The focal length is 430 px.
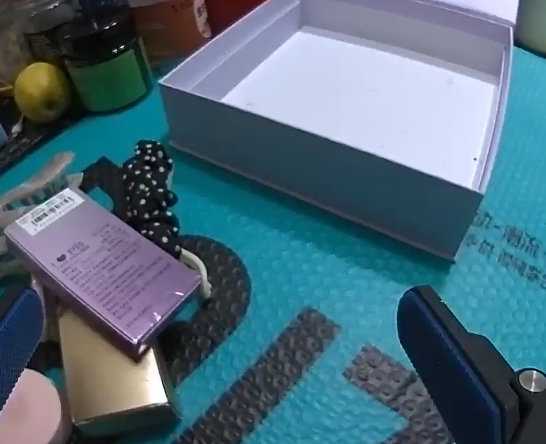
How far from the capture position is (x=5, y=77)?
37.0 centimetres

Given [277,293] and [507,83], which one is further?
[507,83]

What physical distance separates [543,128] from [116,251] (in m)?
0.343

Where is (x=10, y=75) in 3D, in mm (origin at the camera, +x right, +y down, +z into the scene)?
(-272, -147, 371)

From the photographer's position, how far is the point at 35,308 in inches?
4.12

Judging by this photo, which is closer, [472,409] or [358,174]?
[472,409]

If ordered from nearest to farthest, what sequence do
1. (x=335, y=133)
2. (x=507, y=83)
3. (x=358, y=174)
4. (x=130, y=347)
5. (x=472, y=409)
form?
1. (x=472, y=409)
2. (x=130, y=347)
3. (x=358, y=174)
4. (x=507, y=83)
5. (x=335, y=133)

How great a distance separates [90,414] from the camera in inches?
6.38

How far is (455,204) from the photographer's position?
21.7 cm

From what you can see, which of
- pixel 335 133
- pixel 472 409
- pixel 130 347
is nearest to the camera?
pixel 472 409

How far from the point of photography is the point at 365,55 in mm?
385

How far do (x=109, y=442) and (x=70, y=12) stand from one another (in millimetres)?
362

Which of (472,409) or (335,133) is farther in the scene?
(335,133)

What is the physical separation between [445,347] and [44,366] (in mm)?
212

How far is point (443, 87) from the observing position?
1.144 ft

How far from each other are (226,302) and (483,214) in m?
0.176

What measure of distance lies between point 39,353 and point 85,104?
9.02 inches

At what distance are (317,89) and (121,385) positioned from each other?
280 millimetres

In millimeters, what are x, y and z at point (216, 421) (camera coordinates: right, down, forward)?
(-25, 100, 197)

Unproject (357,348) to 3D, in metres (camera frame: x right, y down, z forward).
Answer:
(0.045, 0.067, 0.218)

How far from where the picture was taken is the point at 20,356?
0.306 feet

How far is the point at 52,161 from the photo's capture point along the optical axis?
0.269 m

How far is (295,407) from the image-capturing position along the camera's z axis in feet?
0.657
